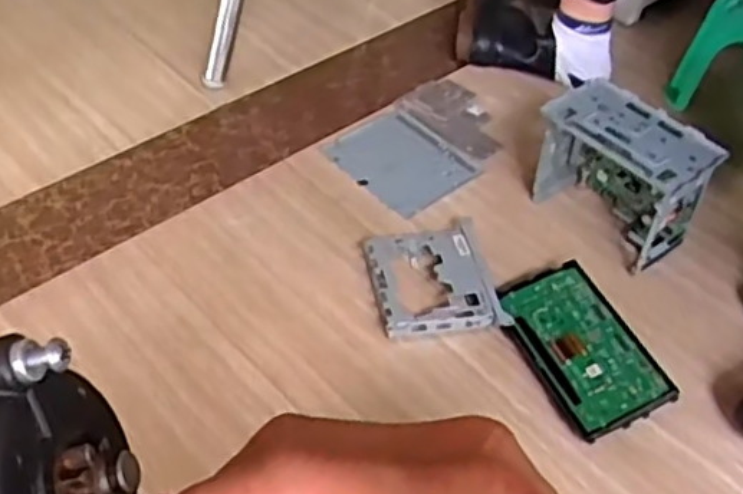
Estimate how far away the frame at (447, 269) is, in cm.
101.2
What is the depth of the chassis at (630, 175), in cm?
104.7
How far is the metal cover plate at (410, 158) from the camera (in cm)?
116.9
